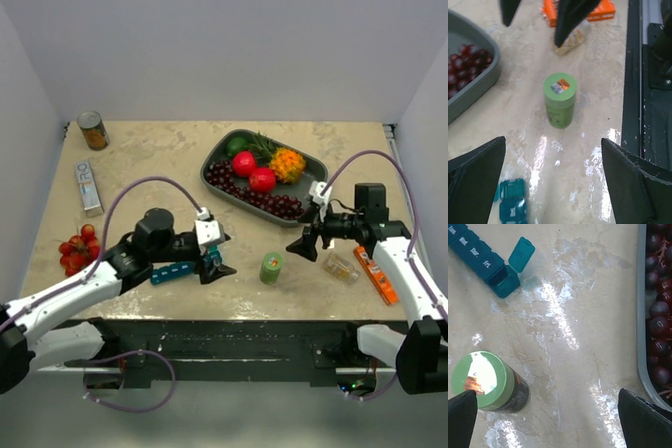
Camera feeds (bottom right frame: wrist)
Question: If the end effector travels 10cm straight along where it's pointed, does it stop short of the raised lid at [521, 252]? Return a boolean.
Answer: True

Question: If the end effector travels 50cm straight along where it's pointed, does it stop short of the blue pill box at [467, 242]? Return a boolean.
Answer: False

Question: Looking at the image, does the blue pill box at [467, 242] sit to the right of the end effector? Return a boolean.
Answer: False

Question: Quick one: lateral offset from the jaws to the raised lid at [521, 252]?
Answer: Looks like 1.4in to the left.

